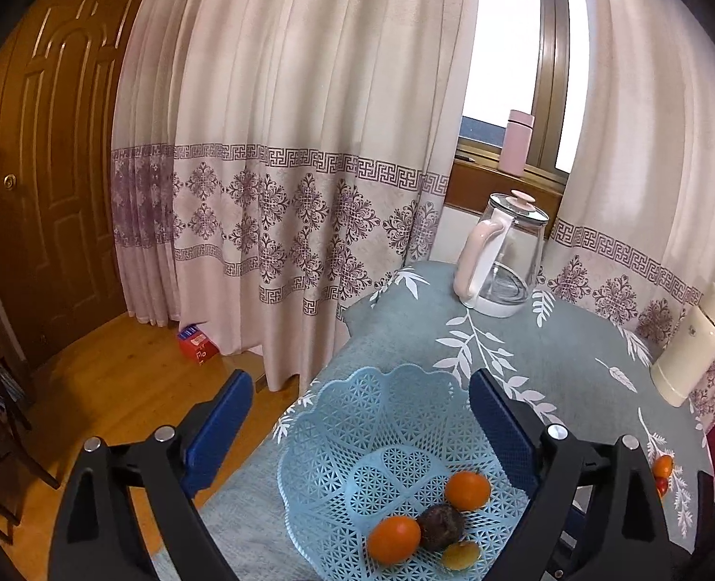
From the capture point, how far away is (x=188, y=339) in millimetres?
1144

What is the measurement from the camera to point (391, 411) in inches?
9.99

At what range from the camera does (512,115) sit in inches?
20.05

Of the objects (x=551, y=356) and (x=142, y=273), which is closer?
(x=551, y=356)

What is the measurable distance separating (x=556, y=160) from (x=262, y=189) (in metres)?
0.799

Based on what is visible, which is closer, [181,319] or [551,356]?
[551,356]

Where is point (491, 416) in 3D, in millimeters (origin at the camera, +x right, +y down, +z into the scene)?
(47, 44, 88)

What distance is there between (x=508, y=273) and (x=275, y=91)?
66.7cm

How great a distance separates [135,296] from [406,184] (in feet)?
4.451

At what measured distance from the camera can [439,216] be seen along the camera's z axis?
65.9cm

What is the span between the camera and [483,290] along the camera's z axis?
456mm

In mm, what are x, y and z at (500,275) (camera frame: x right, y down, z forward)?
(252, -26, 471)

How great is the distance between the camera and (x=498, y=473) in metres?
0.204

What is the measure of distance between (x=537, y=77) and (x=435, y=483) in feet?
3.002

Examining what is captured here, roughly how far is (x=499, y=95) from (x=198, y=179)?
3.379 feet

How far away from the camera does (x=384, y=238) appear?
0.680 meters

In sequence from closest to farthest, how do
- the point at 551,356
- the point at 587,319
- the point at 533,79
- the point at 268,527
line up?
the point at 268,527 → the point at 551,356 → the point at 587,319 → the point at 533,79

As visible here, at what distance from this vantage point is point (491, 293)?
45.6cm

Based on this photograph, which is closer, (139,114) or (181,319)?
(139,114)

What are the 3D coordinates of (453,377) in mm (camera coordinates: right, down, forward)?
(92, 83, 259)

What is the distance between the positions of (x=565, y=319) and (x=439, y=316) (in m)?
0.297

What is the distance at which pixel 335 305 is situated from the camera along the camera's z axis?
2.845ft

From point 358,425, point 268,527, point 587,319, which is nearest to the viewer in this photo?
point 268,527
